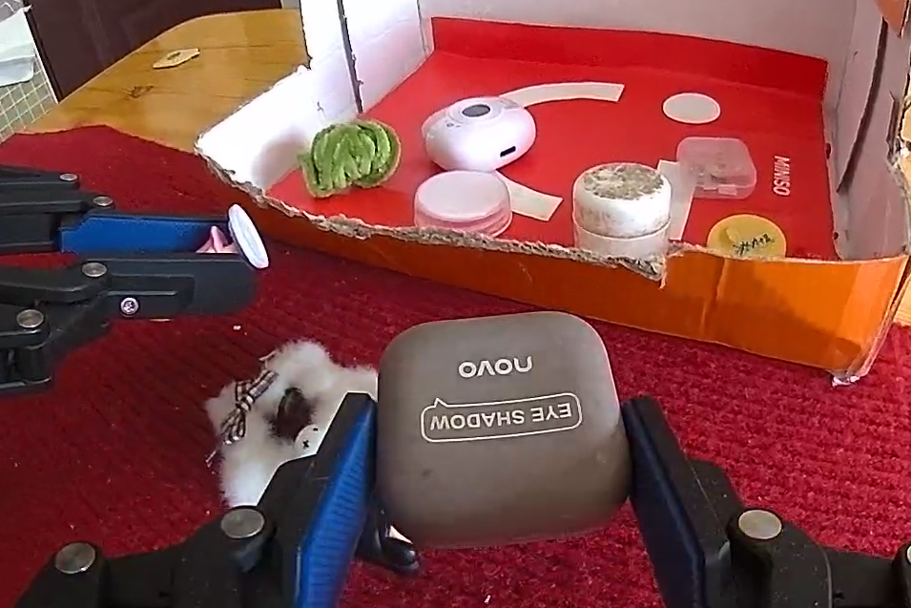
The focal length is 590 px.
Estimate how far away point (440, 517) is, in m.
0.093
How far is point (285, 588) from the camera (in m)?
0.063
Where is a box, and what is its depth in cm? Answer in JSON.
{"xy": [784, 22], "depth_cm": 28.2}
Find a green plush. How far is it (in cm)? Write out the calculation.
Pixel: (349, 156)
Edge pixels: (302, 167), (398, 145)
Apparent size = sqrt((398 - 302)^2 + (167 - 145)^2) = 98 px
Real size ≈ 4.4 cm
Depth = focal length * real size / apparent size = 590 * 4.4 / 98 = 26.5 cm
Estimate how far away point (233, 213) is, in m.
0.171
